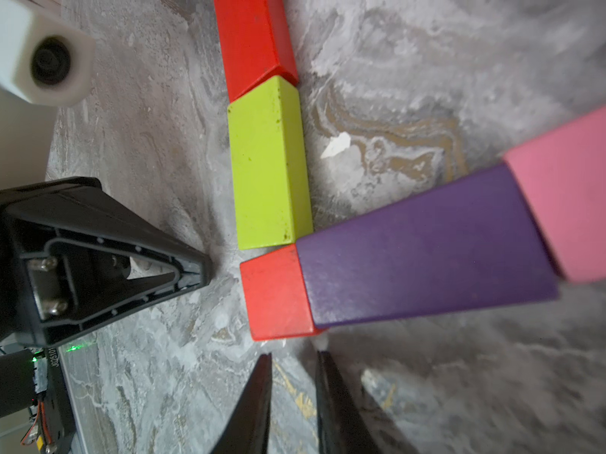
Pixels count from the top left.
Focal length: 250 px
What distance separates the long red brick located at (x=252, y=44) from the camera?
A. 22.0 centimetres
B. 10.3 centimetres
B.
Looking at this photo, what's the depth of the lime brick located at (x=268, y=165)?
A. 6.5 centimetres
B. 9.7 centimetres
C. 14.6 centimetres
B.
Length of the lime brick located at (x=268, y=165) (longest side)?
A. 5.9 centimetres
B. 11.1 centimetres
A.
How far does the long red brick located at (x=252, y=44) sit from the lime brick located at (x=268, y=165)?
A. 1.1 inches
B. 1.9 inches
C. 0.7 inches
B.
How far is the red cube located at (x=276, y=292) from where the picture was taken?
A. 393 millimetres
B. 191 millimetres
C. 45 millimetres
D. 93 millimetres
D.
